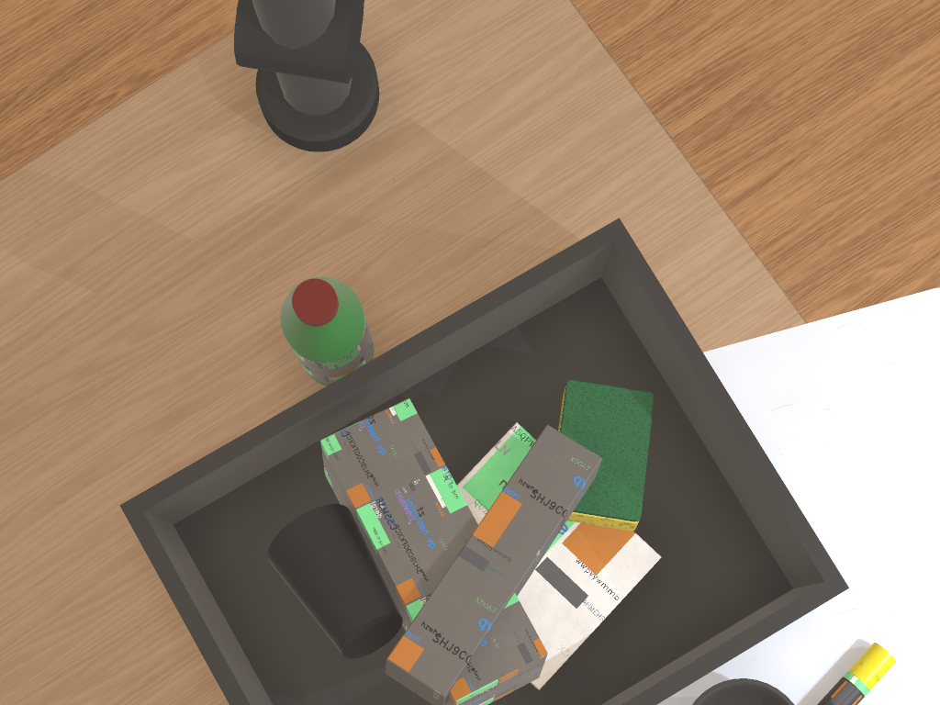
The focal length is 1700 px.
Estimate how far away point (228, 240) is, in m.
1.323
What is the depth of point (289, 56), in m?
1.168
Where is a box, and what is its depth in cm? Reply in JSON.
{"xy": [423, 538], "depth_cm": 114.8}
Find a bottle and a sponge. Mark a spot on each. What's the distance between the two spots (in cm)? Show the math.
Bottle: pixel (327, 329), depth: about 114.9 cm
Sponge: pixel (618, 444), depth: about 121.9 cm
Offset across the image: about 21.8 cm
Depth offset = 121.9 - 114.9 = 7.0 cm
Distance = sqrt(offset across the image^2 + depth offset^2) = sqrt(21.8^2 + 7.0^2) = 22.9 cm
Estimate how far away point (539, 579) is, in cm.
121.6
